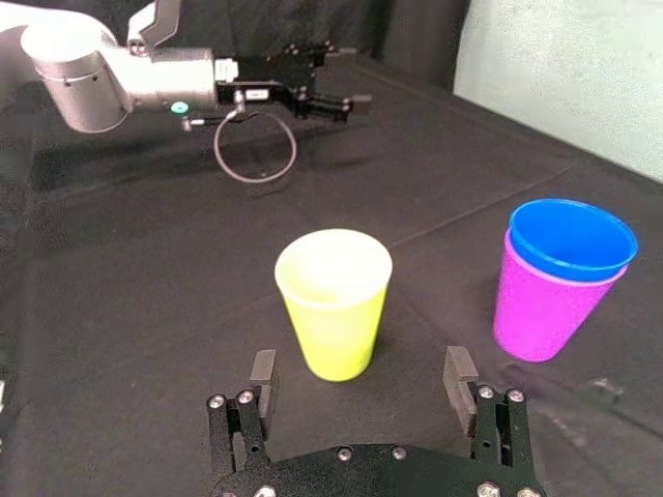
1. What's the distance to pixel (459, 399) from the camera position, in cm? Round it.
16 cm
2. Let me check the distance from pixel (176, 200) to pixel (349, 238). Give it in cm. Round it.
26 cm
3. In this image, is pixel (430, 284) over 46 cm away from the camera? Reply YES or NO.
NO
